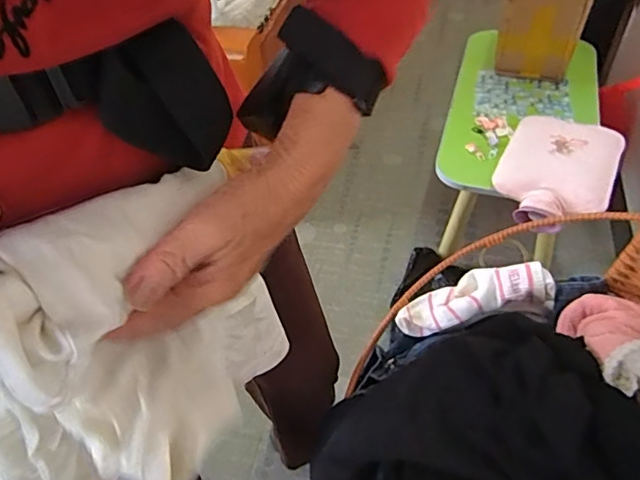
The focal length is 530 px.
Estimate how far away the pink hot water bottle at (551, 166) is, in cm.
96.4
